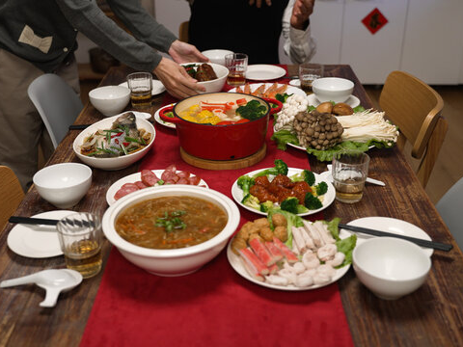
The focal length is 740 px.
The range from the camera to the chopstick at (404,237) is 155 centimeters.
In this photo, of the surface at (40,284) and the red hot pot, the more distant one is the red hot pot.
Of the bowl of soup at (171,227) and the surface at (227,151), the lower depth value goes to the bowl of soup at (171,227).
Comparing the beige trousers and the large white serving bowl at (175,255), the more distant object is the beige trousers.
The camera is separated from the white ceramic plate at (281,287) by 143 centimeters.
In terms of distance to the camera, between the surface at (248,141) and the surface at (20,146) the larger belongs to the surface at (20,146).
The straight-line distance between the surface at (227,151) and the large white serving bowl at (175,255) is 55 centimeters.
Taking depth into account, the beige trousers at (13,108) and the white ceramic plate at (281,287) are 152 centimeters apart.
